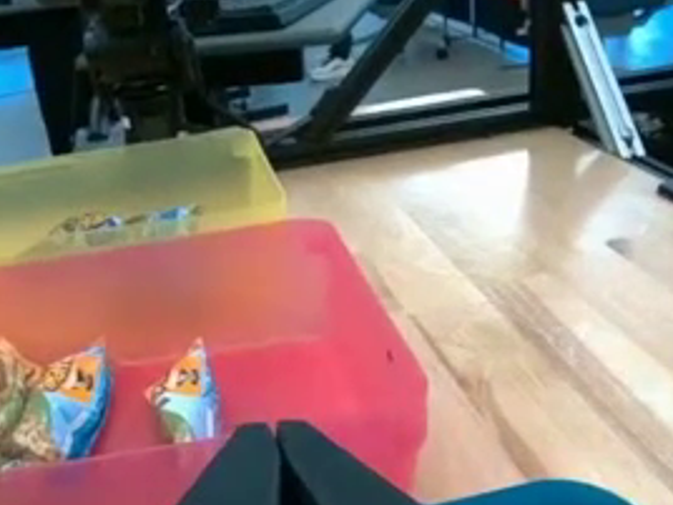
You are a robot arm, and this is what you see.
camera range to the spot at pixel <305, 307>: 0.444m
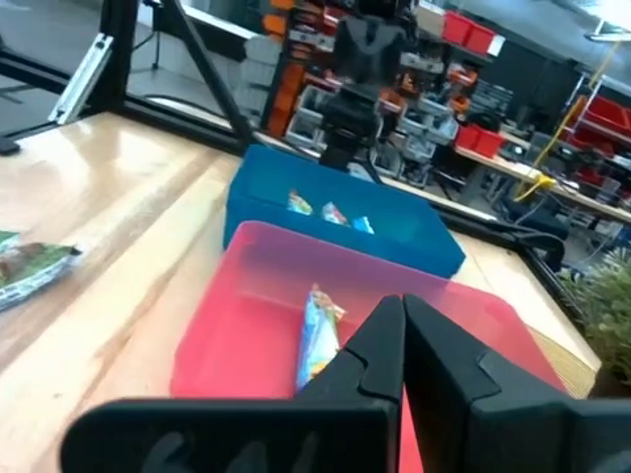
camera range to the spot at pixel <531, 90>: 3.826m
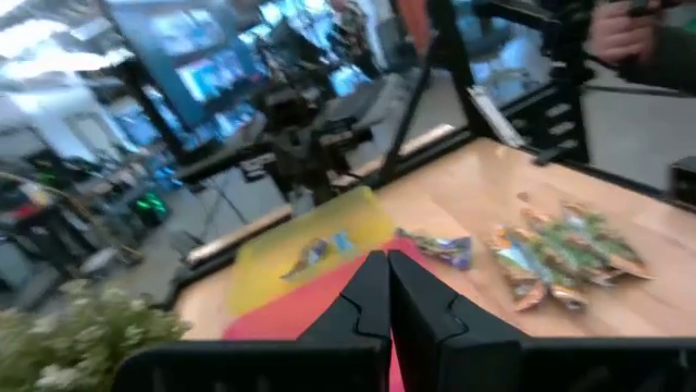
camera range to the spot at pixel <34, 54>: 3.680m
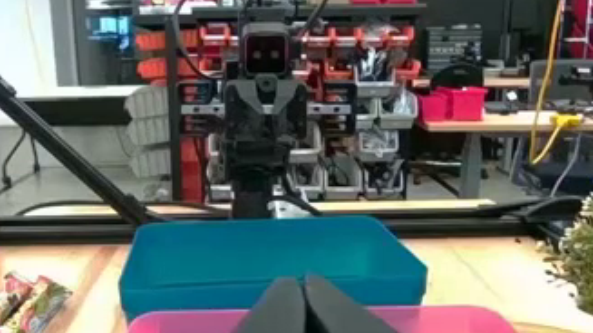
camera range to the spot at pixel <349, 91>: 2.339m
